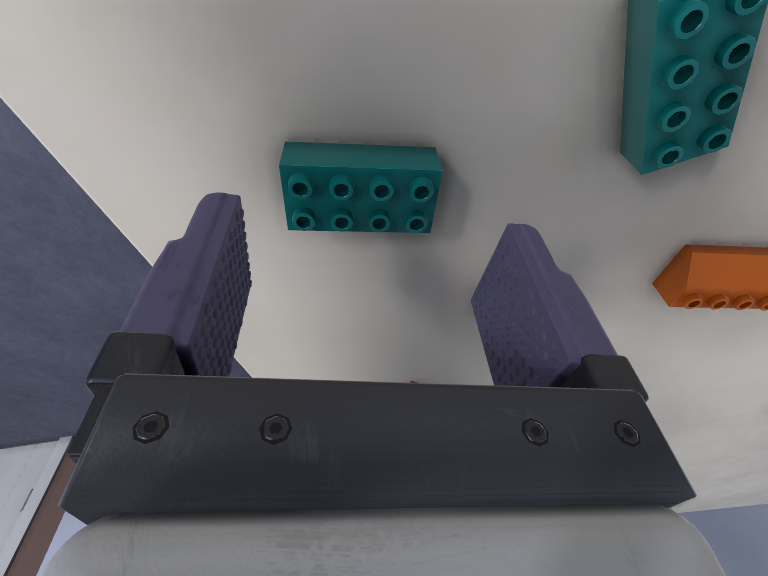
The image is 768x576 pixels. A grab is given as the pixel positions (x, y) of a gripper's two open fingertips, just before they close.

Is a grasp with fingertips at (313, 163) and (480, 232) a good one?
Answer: No

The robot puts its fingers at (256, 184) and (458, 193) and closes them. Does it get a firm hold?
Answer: Yes

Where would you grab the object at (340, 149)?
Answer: [[264, 134], [443, 219]]

